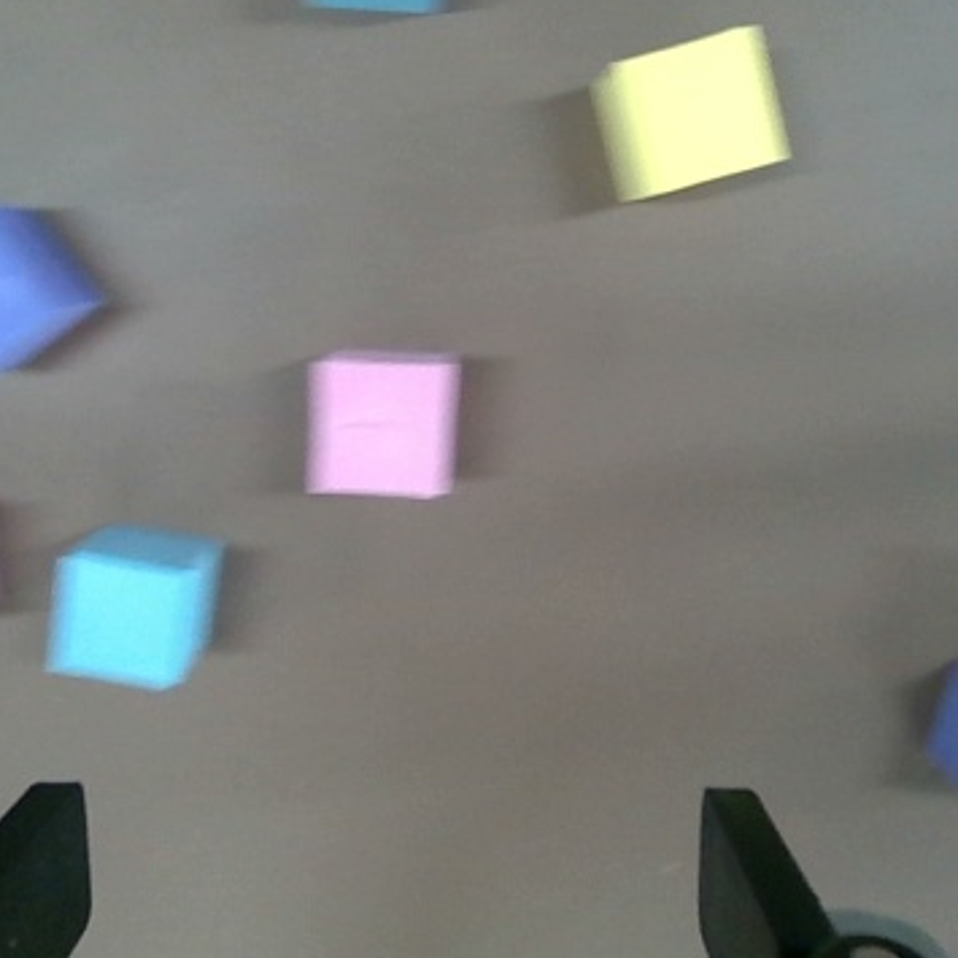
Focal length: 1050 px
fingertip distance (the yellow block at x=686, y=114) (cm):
38.4
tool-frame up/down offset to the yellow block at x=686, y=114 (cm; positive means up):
18.5
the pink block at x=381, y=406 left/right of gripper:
left
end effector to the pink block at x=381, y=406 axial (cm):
33.2
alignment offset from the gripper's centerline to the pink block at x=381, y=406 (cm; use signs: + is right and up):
(-2.6, 5.4)
